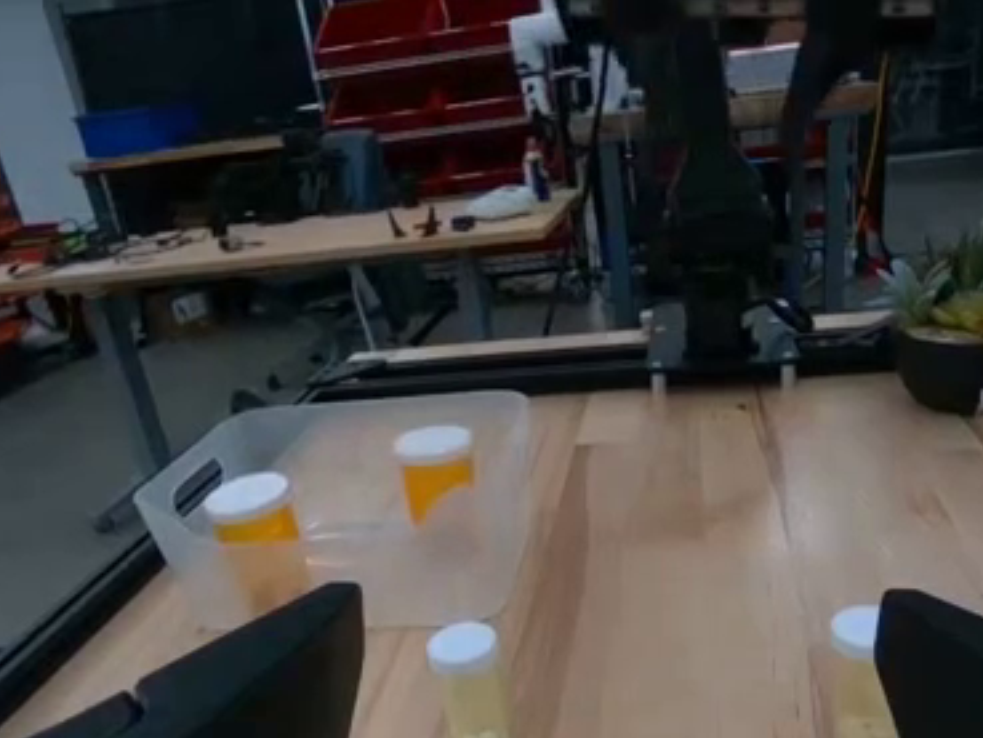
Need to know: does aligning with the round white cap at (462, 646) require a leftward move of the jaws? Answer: Yes
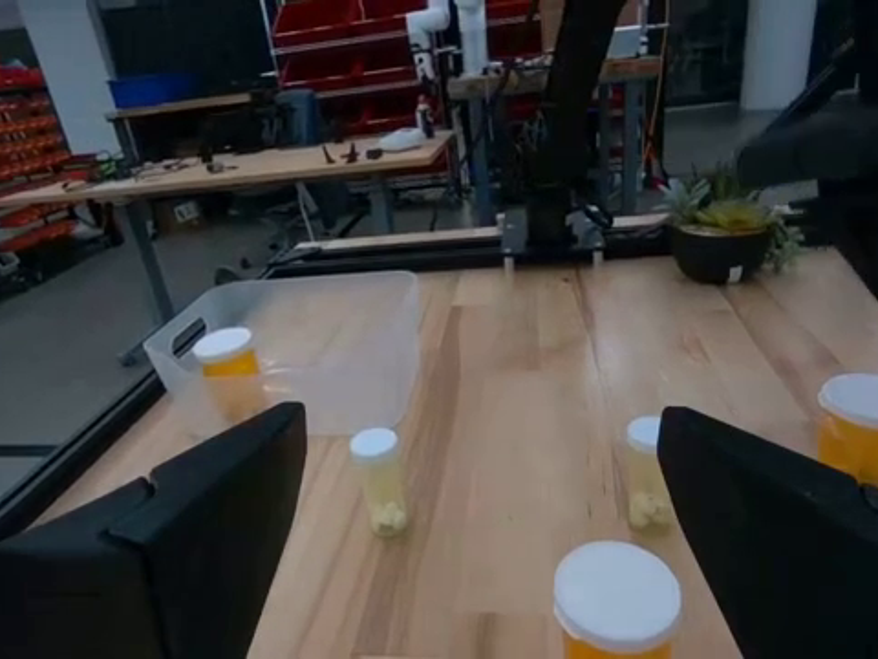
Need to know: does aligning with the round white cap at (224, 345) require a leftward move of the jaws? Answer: Yes
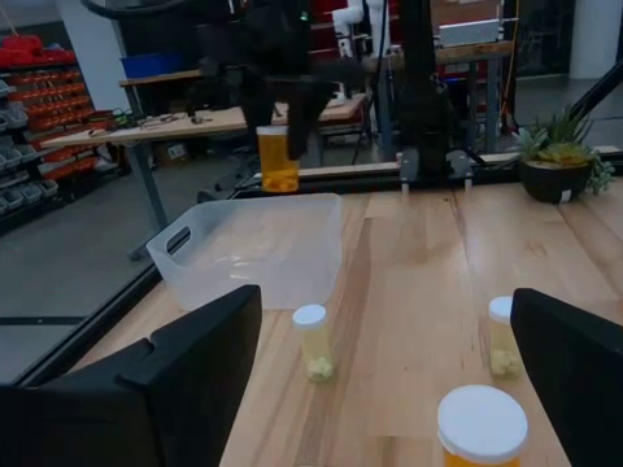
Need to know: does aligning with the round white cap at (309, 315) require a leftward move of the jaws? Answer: Yes
